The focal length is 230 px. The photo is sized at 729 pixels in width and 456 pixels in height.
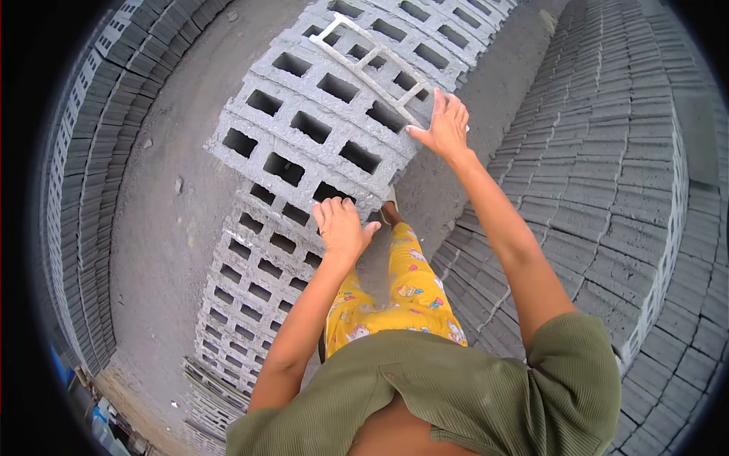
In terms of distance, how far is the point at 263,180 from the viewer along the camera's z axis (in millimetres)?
395

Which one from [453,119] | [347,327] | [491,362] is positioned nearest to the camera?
[491,362]

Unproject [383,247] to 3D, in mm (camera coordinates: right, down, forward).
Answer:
(-34, 78, 1204)

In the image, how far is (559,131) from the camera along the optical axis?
75.8 centimetres

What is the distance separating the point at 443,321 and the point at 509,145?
1083 mm

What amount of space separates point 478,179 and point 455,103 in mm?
155

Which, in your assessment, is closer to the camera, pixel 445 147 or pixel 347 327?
pixel 445 147

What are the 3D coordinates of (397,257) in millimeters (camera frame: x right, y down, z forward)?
(22, 70, 667)

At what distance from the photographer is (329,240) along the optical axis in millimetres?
374

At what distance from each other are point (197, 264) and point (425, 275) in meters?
1.338

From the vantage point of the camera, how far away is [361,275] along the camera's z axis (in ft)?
3.985

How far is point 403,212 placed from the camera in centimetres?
117.1

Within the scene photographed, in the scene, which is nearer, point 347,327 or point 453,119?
point 453,119

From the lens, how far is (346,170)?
0.427 metres

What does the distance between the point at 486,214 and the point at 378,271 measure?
3.111ft

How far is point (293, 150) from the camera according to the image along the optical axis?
39.7cm

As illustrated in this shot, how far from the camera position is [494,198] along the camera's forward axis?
326 mm

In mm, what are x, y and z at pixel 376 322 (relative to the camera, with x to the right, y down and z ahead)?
(-23, 156, 388)

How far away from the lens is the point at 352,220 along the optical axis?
1.273ft

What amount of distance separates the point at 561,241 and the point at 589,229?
0.362 ft

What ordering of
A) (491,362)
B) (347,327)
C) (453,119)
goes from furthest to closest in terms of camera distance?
1. (347,327)
2. (453,119)
3. (491,362)

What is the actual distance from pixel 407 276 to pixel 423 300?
8.8 centimetres
